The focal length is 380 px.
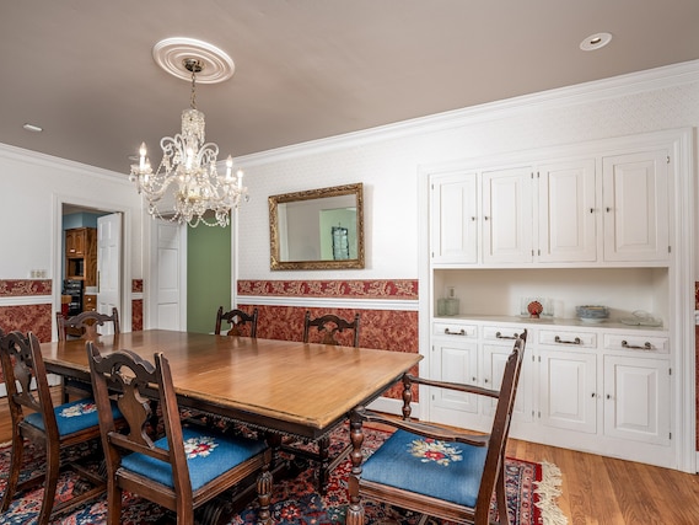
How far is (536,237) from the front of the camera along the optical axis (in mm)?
2797

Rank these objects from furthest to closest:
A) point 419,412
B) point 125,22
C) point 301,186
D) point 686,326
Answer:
point 301,186 → point 419,412 → point 686,326 → point 125,22

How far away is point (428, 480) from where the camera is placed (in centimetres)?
144

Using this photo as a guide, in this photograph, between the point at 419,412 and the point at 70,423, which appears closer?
the point at 70,423

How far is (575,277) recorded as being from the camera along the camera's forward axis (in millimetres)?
3039

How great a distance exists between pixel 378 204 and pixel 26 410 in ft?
12.0

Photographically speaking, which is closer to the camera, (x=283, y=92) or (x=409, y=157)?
(x=283, y=92)

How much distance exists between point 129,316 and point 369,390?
4.31m

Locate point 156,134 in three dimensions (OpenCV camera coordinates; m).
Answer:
(-1.76, -1.17, 3.43)

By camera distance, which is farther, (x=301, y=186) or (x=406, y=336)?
(x=301, y=186)

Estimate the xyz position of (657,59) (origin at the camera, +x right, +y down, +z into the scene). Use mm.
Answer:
(1888, -1242, 2331)

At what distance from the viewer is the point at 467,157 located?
306 cm

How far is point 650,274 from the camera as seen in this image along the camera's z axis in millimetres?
2802

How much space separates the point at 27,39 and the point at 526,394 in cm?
383

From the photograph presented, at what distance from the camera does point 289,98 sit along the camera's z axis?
9.17 ft

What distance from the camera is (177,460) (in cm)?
136

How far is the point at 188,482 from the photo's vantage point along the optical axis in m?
1.39

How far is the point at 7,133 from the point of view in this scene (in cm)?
342

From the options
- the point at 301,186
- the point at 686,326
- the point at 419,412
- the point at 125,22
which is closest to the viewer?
the point at 125,22

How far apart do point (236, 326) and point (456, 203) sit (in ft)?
6.87

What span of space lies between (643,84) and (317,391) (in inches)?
112

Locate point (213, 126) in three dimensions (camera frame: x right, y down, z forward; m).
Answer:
(-1.19, -1.18, 3.27)

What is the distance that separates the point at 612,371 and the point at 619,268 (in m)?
0.82
